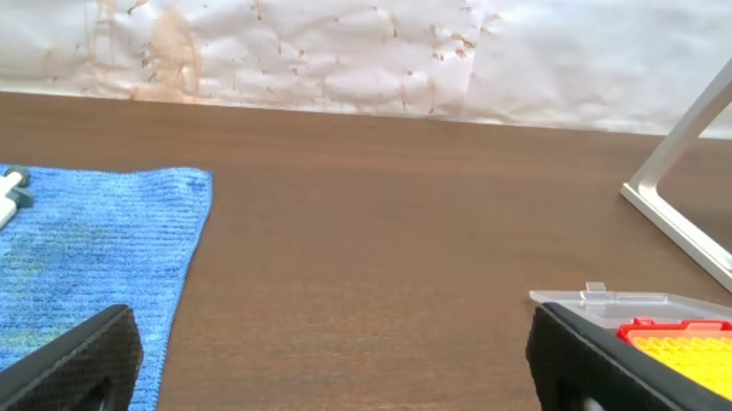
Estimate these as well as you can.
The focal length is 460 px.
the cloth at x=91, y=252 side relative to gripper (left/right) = Left
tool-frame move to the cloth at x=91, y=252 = 184 mm to the left / 138 mm down / 192 mm forward
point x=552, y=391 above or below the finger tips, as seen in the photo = Below
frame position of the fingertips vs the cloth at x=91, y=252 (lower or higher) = Lower
